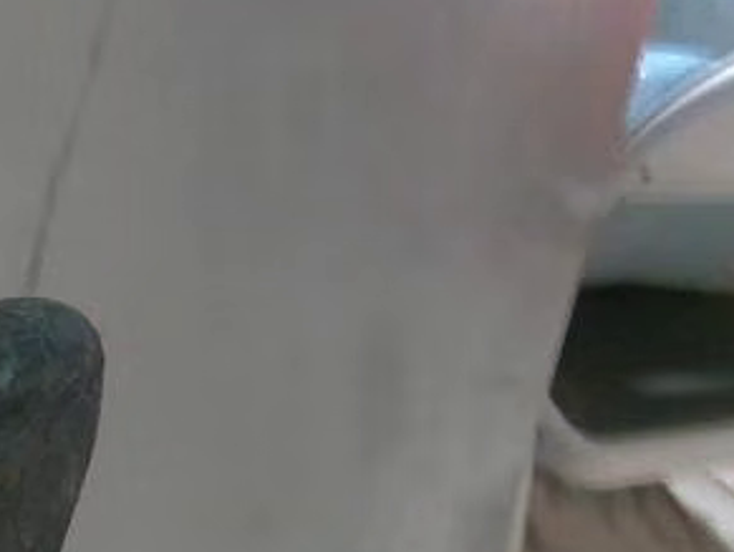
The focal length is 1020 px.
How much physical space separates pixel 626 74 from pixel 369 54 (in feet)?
0.655

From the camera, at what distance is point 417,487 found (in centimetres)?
51.2

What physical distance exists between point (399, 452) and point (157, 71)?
25.8 centimetres

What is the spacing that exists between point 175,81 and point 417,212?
0.145 m

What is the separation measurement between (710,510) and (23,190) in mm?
1127

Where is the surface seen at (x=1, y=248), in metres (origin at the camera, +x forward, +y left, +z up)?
(0.261, 0.095, 0.007)

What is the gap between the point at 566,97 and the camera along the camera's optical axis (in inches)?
17.92

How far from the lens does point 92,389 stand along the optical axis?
95 millimetres

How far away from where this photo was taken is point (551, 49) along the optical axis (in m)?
0.425

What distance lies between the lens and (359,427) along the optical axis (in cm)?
44.2

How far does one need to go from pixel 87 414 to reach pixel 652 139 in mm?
599

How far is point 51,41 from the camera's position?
247 millimetres

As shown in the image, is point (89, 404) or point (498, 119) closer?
point (89, 404)

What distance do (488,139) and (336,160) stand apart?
93 millimetres

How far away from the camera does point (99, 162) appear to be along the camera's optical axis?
27.3 cm

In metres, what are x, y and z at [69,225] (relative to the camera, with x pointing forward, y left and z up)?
(0.274, 0.081, 0.014)

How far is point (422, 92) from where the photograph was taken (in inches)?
14.56

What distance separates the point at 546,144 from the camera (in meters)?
0.459

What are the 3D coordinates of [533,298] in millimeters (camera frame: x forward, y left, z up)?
(520, -84, -12)
